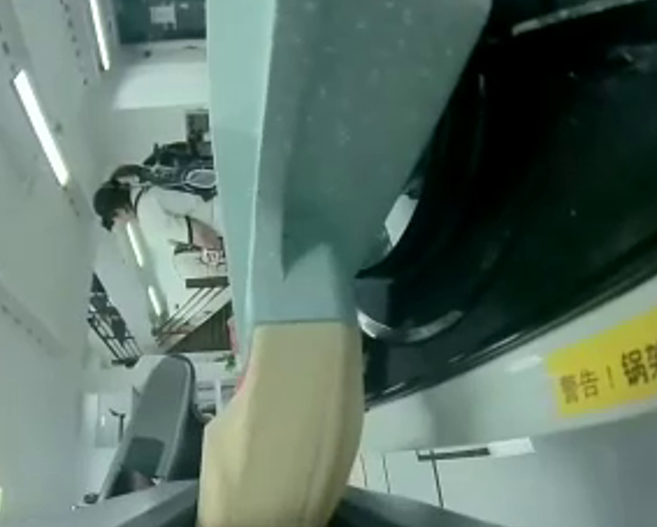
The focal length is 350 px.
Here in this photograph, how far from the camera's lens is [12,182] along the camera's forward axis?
2.703 metres

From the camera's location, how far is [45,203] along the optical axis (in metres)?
3.410

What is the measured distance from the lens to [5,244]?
252.6 centimetres

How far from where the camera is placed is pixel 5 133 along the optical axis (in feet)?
8.406

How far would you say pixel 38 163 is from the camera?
3258 millimetres

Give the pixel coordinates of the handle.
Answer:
(263, 497)

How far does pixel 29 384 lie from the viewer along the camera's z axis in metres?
2.626

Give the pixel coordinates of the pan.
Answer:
(321, 56)
